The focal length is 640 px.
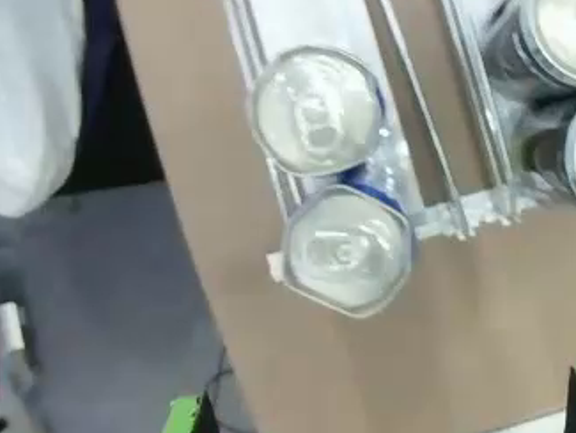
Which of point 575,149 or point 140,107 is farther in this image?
point 140,107

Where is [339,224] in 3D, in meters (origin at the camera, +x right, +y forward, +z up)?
(0.020, 0.248, -0.003)

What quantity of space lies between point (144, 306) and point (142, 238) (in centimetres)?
15.0

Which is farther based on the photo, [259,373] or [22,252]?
[22,252]

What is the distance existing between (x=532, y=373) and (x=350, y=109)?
23.9 centimetres

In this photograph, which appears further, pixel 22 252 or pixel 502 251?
pixel 22 252

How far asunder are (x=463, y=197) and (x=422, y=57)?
8.7cm

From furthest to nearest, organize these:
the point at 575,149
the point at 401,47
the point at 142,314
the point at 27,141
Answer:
the point at 142,314, the point at 27,141, the point at 401,47, the point at 575,149

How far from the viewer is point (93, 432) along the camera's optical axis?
1.467 metres

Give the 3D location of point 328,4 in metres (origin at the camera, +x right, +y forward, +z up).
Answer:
(0.022, 0.367, 0.125)

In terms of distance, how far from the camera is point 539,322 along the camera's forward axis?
1.233ft

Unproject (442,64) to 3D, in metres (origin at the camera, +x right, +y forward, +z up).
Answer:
(0.090, 0.363, 0.089)

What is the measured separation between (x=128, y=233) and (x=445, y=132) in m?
1.118

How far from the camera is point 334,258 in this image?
24.9cm

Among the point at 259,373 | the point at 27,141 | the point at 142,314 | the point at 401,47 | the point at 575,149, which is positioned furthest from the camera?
the point at 142,314

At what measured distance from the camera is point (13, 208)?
87.3 cm

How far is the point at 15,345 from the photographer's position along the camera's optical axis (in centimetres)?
133.8

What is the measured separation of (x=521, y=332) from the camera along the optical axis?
37.9 cm

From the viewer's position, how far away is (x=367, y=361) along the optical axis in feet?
1.305

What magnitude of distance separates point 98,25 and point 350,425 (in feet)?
2.151

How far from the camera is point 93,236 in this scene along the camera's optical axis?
1405 mm

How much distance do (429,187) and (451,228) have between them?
0.027m

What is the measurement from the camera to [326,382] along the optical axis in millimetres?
404
